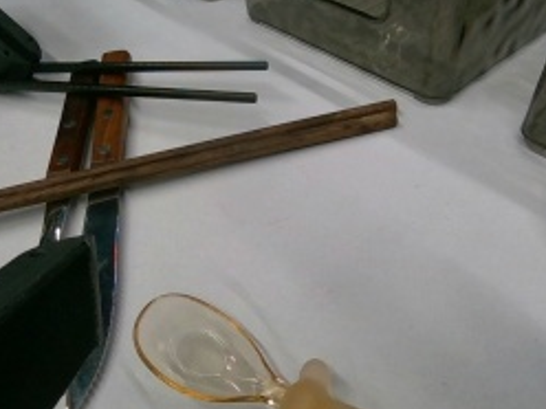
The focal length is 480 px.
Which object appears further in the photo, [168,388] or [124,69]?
[124,69]

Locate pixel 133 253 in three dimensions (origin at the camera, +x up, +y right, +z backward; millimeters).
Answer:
(-19, -54, -184)

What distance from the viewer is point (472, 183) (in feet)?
0.628

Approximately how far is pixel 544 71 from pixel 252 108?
0.421 ft

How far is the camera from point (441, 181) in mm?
194

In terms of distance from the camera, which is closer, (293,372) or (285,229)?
(293,372)

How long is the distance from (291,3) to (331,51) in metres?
0.035

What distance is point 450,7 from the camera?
0.197 metres

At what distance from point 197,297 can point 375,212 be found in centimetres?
7.5

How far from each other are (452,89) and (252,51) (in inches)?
4.57

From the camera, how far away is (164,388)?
0.145 metres

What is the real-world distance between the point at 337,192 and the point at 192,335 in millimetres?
81

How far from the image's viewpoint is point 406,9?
0.210 m

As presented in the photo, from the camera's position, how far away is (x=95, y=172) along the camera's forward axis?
20.0 cm

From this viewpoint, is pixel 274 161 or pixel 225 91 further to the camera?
pixel 225 91

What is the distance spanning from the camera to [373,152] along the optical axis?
20.9 centimetres

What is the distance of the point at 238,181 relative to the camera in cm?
20.6

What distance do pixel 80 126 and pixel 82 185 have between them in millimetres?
43

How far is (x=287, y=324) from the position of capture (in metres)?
0.157

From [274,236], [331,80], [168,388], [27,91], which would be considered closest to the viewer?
[168,388]

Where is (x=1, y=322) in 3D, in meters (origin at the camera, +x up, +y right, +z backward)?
(-0.016, -0.036, -0.063)

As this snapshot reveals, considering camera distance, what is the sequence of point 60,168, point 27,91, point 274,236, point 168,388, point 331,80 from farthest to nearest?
point 27,91
point 331,80
point 60,168
point 274,236
point 168,388

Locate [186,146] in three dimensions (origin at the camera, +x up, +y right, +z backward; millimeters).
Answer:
(25, -38, -209)
